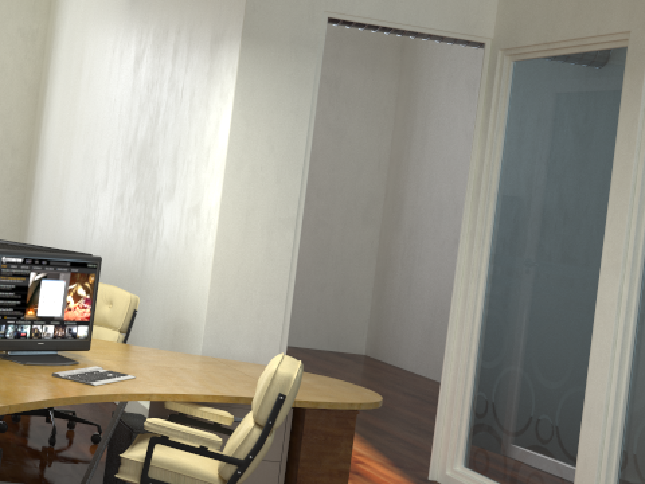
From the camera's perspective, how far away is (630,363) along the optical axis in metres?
7.22

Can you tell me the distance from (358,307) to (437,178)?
2134 mm

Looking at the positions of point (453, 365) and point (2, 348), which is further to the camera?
point (453, 365)

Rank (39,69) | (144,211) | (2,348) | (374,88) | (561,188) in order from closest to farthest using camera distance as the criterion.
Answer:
(2,348) → (561,188) → (144,211) → (39,69) → (374,88)

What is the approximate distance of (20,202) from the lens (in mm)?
14179

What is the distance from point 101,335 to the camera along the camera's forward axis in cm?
784

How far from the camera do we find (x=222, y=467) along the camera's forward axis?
5286mm

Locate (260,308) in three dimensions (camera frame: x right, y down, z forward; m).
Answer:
(-0.41, 0.44, 8.07)

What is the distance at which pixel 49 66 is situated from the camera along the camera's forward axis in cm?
1378

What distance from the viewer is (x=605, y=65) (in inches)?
302

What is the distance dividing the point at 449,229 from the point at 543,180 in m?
6.56

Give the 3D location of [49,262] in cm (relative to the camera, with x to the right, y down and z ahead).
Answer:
(-136, 12, 598)

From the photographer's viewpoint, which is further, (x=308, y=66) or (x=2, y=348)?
(x=308, y=66)

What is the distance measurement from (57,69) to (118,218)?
12.7ft

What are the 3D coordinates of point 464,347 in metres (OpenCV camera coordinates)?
(0.90, 0.69, 8.60)

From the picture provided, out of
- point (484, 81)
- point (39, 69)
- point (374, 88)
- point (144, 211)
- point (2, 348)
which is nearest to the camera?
point (2, 348)

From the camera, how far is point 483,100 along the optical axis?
8.64 meters

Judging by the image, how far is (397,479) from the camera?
8.51 metres

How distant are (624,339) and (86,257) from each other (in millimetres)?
2996

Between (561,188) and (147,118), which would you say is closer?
(561,188)

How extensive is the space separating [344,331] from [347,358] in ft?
2.21

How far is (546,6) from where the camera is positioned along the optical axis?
8121 mm

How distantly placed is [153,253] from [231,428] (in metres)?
2.94
